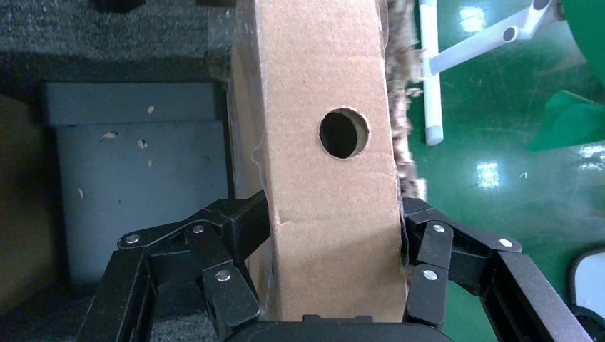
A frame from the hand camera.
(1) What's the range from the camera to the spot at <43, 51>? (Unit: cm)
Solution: 22.9 centimetres
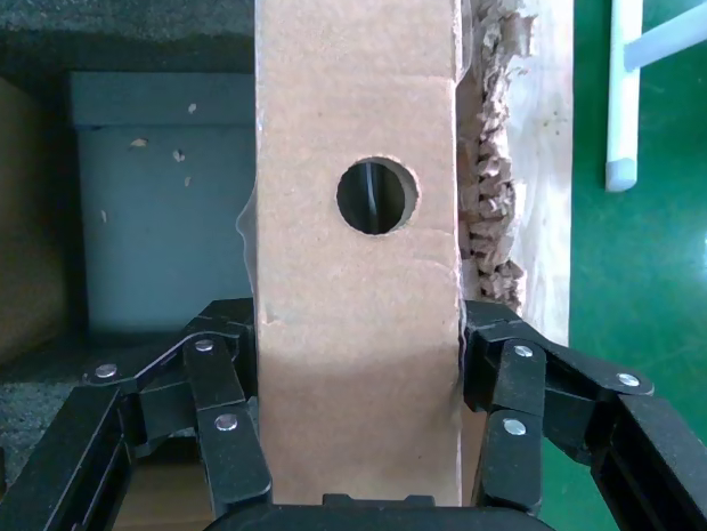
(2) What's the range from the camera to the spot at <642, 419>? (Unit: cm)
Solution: 9.7 centimetres
